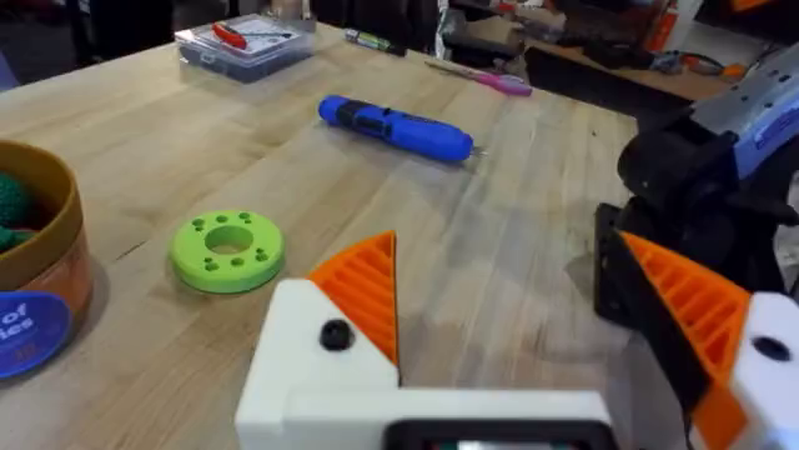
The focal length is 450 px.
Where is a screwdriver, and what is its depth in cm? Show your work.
Pixel: (393, 125)
Opposite edges: (319, 109), (473, 150)
Size in the image = √((473 − 319)² + (150 − 109)²) = 159 px
Real size ≈ 21.0 cm
Depth = focal length × real size ÷ size in the image = 450 × 21.0 ÷ 159 = 59.4 cm
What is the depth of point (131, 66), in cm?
65.5
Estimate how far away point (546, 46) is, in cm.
184.0
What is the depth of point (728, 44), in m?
1.867
